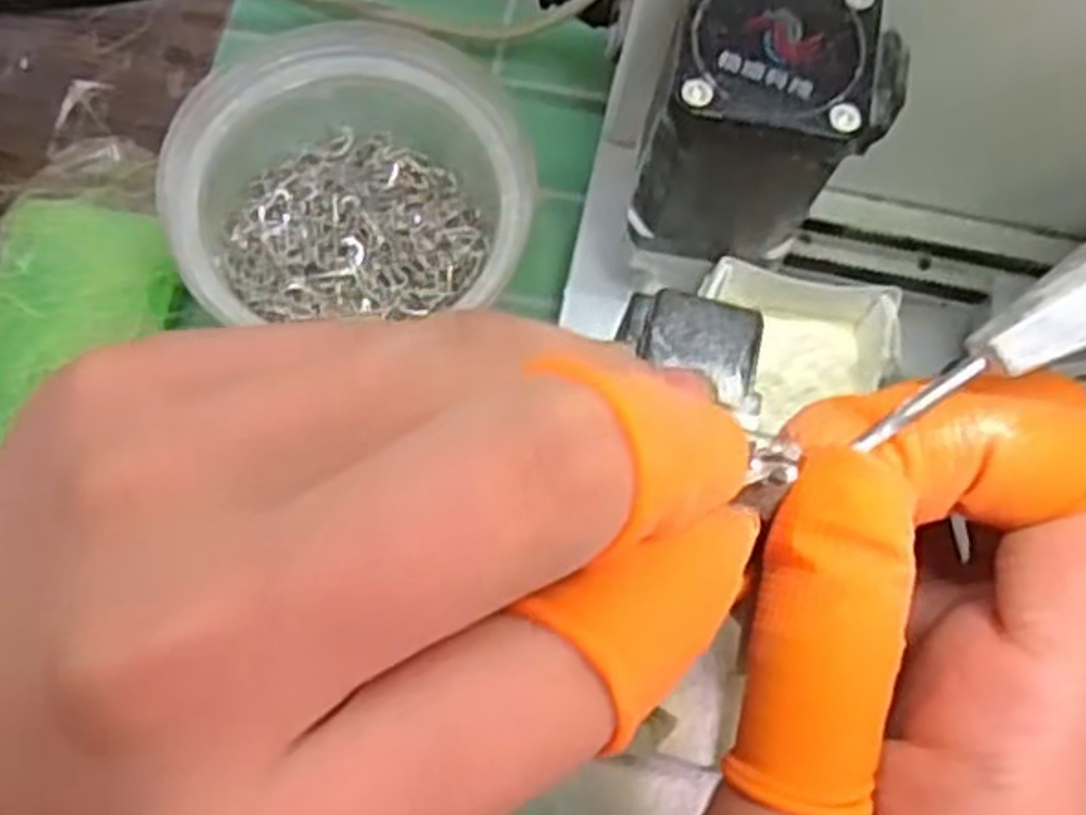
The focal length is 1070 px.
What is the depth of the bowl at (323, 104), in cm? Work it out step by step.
Opposite edges: (156, 171), (537, 174)
Actual span ≈ 11.1 cm
Apparent span = √((537 − 156)² + (174 − 171)²) = 381 px
Distance from the camera = focal length × actual span / apparent span = 1070 × 11.1 / 381 = 31.2 cm
